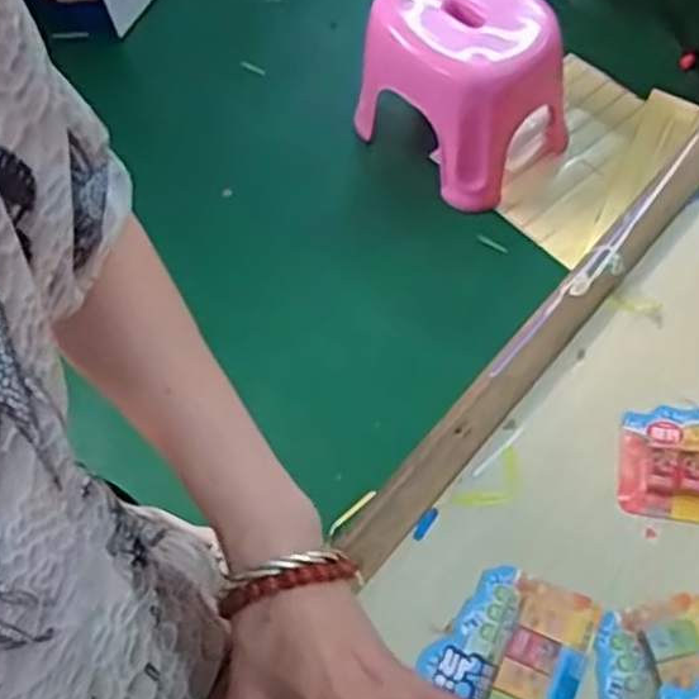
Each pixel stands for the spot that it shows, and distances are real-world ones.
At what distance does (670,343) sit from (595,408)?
6.7cm

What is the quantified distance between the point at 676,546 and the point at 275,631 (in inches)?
8.90

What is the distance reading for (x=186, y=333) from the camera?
1.383 feet

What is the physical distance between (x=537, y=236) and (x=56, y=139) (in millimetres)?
1129

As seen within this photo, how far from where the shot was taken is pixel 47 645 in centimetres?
26.0

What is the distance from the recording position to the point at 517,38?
127.6 cm

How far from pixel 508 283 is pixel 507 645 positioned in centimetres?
94.2

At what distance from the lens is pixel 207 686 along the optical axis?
40.7cm

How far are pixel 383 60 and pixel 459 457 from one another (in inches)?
37.93

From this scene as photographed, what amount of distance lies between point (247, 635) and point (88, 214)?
0.192m

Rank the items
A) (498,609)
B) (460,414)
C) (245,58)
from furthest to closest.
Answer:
(245,58) > (460,414) > (498,609)

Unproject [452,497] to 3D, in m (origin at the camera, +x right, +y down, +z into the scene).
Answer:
(0.059, 0.084, 0.466)

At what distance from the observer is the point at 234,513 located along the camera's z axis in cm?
39.1

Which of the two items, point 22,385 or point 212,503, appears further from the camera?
point 212,503

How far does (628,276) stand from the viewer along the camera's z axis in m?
0.522

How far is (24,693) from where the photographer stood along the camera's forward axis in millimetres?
260

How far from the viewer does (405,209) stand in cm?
145.5

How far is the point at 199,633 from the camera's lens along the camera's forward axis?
41.4 centimetres

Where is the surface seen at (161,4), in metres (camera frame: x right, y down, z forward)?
(-0.375, -0.693, 1.774)

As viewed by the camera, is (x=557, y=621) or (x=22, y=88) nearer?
(x=22, y=88)

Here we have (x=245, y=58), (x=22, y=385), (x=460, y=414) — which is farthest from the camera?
(x=245, y=58)

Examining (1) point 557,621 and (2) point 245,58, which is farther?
(2) point 245,58

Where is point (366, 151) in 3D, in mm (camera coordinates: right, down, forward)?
(33, -349, 1518)
